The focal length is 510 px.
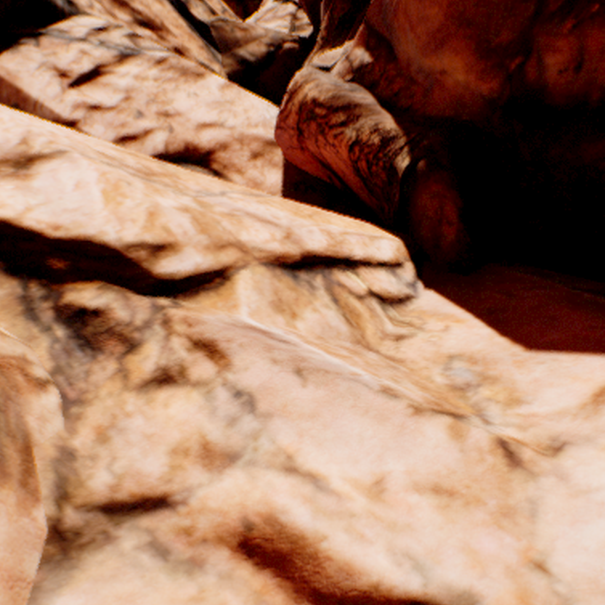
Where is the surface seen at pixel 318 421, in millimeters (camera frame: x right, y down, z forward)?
(178, 1141, 4792)

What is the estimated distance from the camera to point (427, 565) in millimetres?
3556

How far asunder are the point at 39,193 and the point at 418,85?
6.48 meters

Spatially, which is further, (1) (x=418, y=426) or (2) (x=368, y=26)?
(2) (x=368, y=26)

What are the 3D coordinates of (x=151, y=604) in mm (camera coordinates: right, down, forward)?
(-1066, 2202, 3735)

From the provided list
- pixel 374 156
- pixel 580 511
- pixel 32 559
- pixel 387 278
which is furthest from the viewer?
pixel 374 156

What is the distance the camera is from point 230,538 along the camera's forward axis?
4.12m

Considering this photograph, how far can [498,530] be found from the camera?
3.63m

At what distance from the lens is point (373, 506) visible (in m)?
4.04

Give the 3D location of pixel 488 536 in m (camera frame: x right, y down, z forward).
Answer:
(1.43, 1.81, 3.61)

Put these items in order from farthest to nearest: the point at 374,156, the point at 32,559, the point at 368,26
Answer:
the point at 368,26 > the point at 374,156 > the point at 32,559

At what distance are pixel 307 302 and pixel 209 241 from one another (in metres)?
1.62

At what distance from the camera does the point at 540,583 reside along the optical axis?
3.26 m

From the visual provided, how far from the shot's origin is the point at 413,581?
11.5ft

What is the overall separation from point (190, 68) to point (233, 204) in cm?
786

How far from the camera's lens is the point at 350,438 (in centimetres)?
459

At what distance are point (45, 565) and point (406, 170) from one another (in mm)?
7236

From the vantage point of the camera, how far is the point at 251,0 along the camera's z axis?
34385mm

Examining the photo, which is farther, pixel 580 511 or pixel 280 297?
pixel 280 297

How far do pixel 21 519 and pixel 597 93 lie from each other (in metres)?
8.03

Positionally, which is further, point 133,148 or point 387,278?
point 133,148

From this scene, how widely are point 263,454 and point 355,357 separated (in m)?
1.84

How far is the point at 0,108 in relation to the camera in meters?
9.47
